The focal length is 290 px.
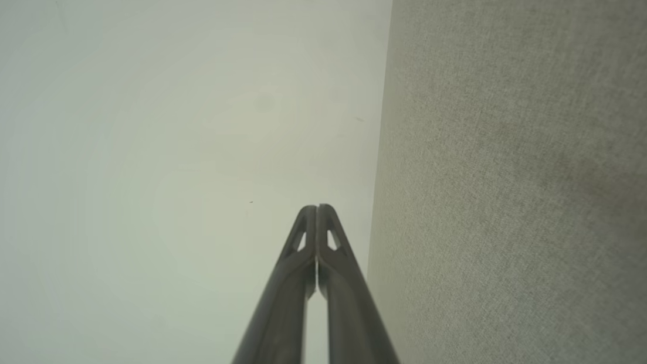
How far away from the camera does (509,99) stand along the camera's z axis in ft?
0.55

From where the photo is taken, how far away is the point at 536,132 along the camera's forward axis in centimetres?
14.8

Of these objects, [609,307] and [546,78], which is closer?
[609,307]

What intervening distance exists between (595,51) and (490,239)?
0.12 metres

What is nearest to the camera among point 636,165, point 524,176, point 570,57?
point 636,165

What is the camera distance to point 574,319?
0.12 meters

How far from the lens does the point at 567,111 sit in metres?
0.13

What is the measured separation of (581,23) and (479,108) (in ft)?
0.24

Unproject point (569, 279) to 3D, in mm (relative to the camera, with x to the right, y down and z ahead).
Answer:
(117, 46, 127)

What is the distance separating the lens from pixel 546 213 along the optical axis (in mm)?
140

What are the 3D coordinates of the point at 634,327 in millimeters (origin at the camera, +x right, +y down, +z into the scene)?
(122, 57, 100)

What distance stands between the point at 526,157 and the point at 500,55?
65mm

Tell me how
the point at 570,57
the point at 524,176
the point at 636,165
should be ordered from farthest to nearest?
the point at 524,176 → the point at 570,57 → the point at 636,165

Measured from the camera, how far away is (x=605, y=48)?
114 millimetres

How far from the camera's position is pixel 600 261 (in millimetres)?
114

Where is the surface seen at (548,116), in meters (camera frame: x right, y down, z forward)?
(0.111, -0.032, 0.141)

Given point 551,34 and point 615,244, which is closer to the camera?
point 615,244

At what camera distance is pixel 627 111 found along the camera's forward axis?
0.348 feet

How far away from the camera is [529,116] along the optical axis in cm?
15.3

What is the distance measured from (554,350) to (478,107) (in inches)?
5.93

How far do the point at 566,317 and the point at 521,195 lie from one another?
6.5cm

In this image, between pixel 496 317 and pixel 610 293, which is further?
pixel 496 317
